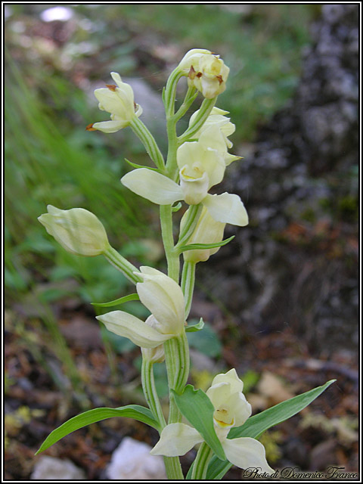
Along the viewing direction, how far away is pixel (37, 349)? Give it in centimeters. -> Its depth is about 43.5 centimeters.
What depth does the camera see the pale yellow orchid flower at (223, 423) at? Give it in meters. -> Its depth is about 0.245 meters.
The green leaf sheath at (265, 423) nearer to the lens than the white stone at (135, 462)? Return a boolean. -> True
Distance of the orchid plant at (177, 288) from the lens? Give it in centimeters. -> I'd say 23.9 centimeters.
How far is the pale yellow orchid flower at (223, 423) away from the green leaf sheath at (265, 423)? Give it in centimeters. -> Estimated: 1.7 centimeters.
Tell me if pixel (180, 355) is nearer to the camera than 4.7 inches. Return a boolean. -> False
